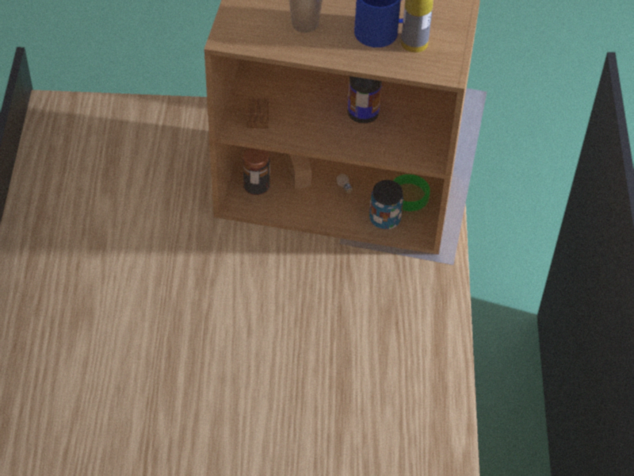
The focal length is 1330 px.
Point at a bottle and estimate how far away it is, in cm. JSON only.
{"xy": [364, 99], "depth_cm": 284.0}
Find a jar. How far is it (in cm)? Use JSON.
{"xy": [386, 205], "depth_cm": 297.8}
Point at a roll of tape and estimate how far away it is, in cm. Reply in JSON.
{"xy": [418, 182], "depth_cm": 312.4}
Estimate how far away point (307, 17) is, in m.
2.66
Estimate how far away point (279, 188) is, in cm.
311.8
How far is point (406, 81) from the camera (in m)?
2.62
